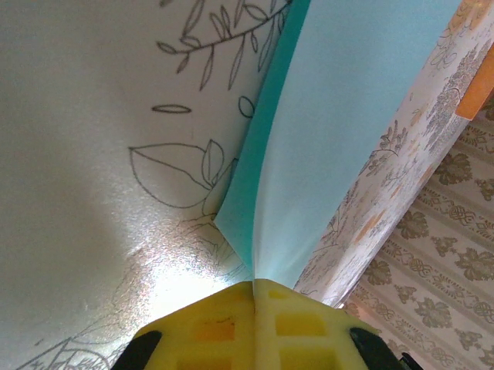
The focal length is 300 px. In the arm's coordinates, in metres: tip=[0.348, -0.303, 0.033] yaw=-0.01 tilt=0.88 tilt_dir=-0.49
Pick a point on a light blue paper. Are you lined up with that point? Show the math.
Light blue paper: at (360, 53)
Spot straight below the gripper: (222, 266)
Gap right in the picture: about 0.057 m
Gap up in the picture: about 0.054 m
Picture right, in the arm's axes = (cos(yaw), sin(yaw)) = (cos(-0.01), sin(-0.01)) = (1.000, -0.010)
Picture up, in the arm's axes = (-sin(yaw), cos(yaw)) = (0.010, 1.000)
Move = gap right * picture right + gap up * picture up = 0.057 * (1.000, -0.010) + 0.054 * (0.010, 1.000) = (0.058, 0.053) m
Target = tip + move = (0.348, -0.303) + (0.058, 0.053) = (0.406, -0.250) m
Distance to move = sqrt(0.058^2 + 0.053^2) = 0.079 m
Lined up (within 0.02 m)? 0.079 >= 0.02, so no
